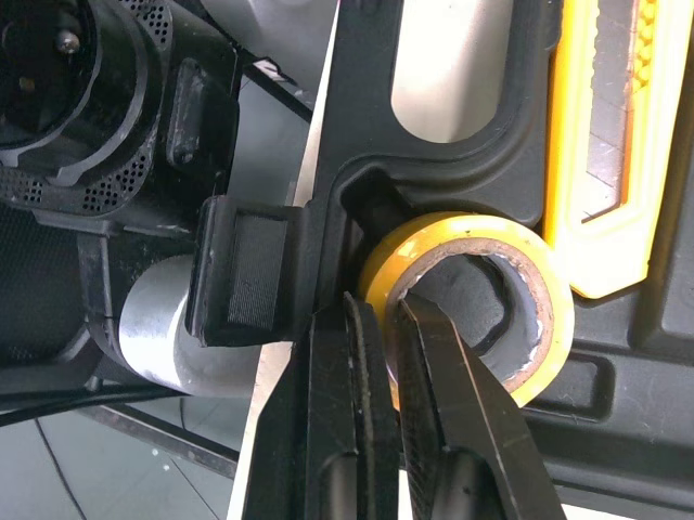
Looking at pixel (280, 242) and pixel (98, 89), what sits nearer the lens is pixel (280, 242).
Seen from the camera, pixel (463, 48) lies at a depth of 11.8 cm.
Out of pixel (159, 337) and pixel (426, 202), closest to the camera is pixel (426, 202).
